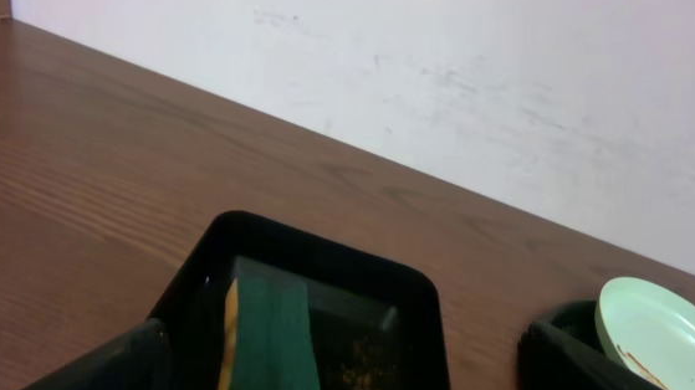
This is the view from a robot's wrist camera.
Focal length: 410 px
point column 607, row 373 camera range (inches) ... 2.7
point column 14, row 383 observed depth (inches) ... 8.3
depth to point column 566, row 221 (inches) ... 24.9
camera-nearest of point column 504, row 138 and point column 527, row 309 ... point column 527, row 309
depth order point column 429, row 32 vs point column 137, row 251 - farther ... point column 429, row 32
